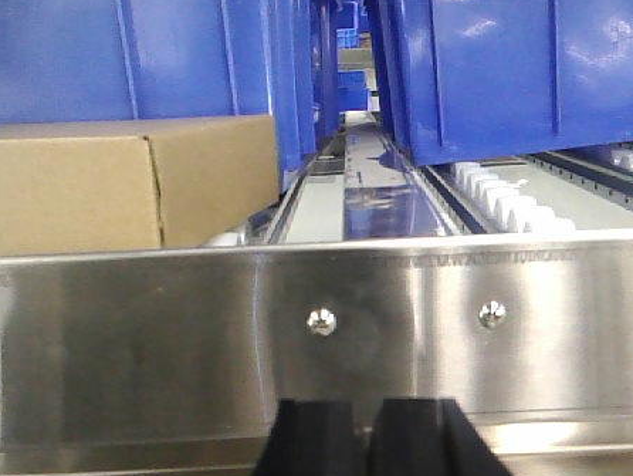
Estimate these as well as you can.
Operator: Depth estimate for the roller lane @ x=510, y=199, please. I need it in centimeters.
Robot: The roller lane @ x=510, y=199 sits about 41.1 centimeters away.
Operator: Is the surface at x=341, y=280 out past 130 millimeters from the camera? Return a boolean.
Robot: true
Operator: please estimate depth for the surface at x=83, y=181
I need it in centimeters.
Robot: Somewhere near 28.4 centimeters.
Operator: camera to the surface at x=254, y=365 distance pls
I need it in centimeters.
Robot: Looks like 22.6 centimeters.
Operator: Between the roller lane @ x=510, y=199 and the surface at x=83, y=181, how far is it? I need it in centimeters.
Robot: That's roughly 24.2 centimeters.
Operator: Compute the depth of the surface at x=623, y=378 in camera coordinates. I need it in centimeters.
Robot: The depth is 22.4 centimeters.
